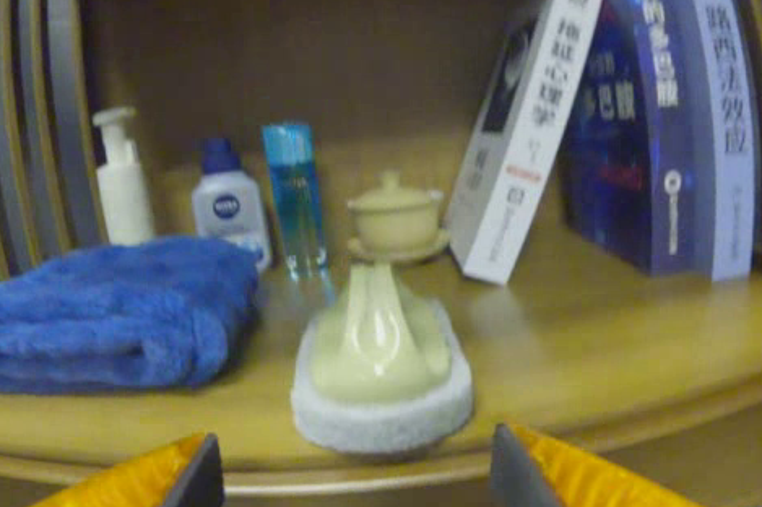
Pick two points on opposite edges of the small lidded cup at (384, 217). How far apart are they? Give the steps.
Physical size: about 7.2 cm
Edge pixels: (350, 217), (441, 217)
Size in the image = 441 - 350 = 91 px
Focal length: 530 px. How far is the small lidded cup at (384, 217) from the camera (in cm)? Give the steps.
Distance = focal length * physical size / size in the image = 530 * 7.2 / 91 = 41.9 cm
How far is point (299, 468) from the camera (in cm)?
18.6
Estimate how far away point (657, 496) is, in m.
0.090
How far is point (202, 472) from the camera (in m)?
0.120
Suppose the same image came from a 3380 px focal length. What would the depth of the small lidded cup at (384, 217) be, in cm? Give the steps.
Distance = focal length * physical size / size in the image = 3380 * 7.2 / 91 = 267.4 cm
